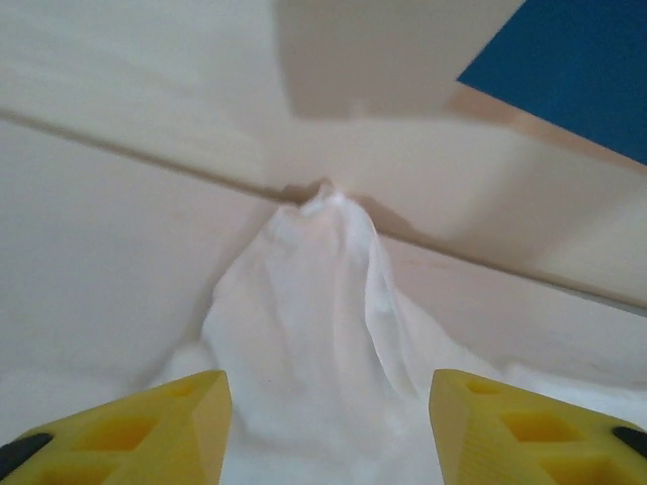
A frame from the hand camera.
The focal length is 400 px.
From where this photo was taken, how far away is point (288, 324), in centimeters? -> Around 23.2 cm.
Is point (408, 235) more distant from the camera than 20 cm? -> yes
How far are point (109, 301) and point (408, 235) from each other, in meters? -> Looks like 0.202 m.
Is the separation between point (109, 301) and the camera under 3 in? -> no
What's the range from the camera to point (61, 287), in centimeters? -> 19.3 cm from the camera.
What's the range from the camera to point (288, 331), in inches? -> About 9.1 in from the camera.
